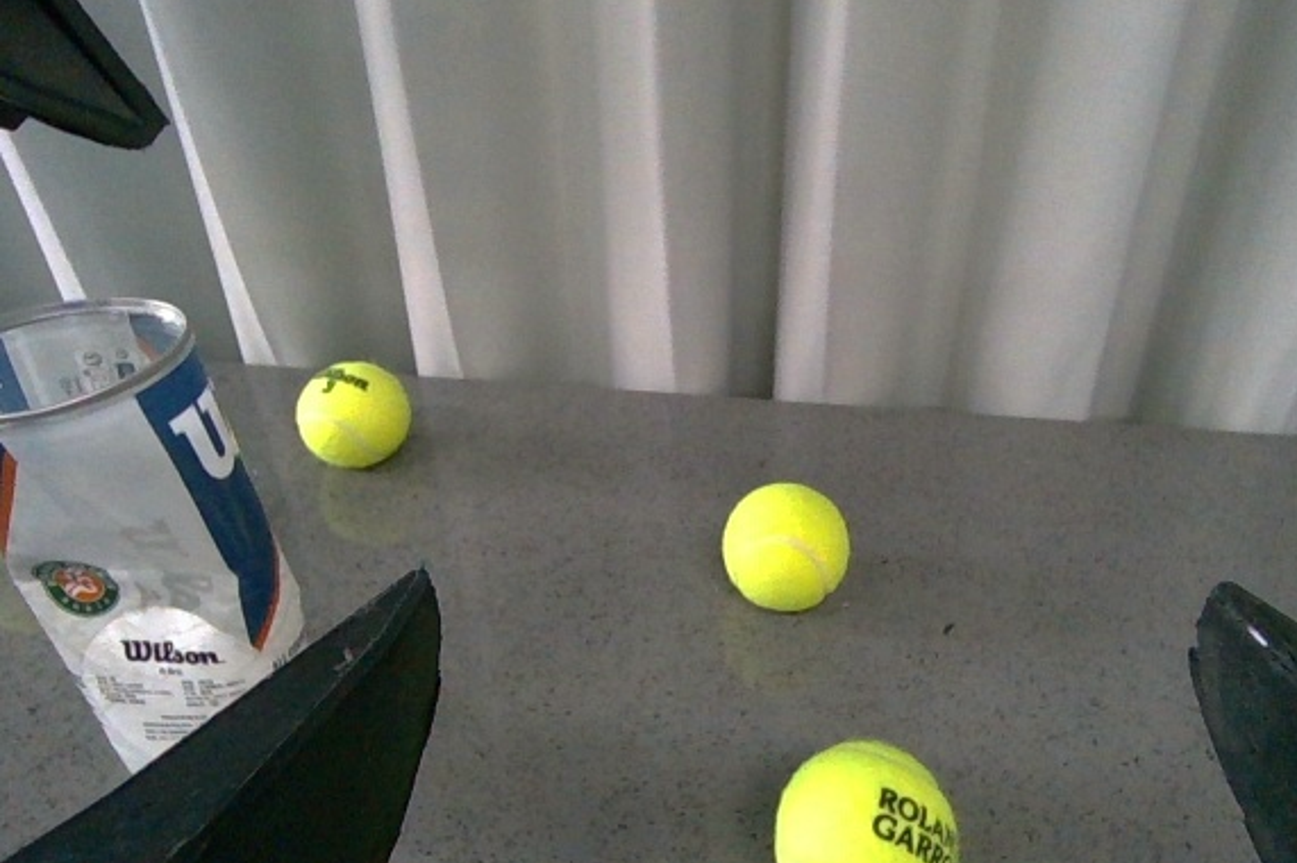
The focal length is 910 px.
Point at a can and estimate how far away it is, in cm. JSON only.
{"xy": [139, 548], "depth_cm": 28.8}
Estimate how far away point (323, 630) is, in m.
0.478
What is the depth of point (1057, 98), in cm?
57.3
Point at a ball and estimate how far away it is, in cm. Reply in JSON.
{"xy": [866, 843], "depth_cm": 31.3}
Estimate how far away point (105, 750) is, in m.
0.409
